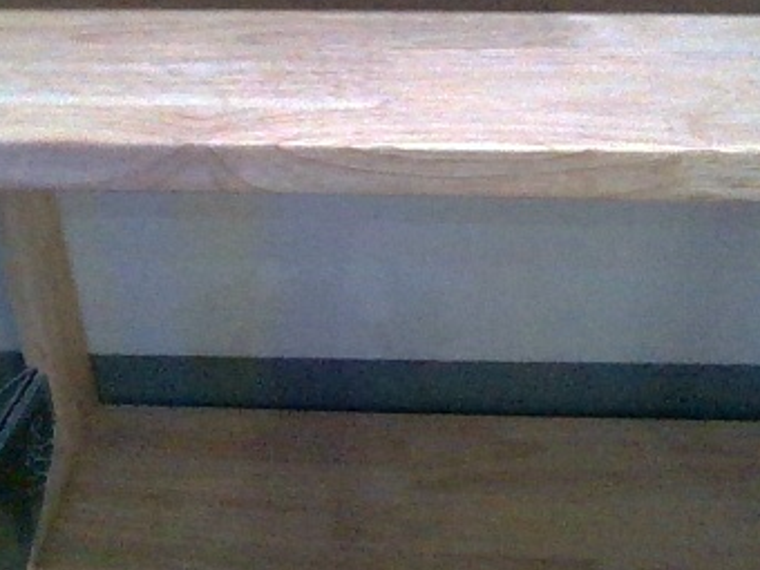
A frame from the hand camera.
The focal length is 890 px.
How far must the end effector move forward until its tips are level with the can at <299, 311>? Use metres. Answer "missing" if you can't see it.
missing
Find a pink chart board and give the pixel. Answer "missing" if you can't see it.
missing
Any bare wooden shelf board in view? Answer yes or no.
Yes.
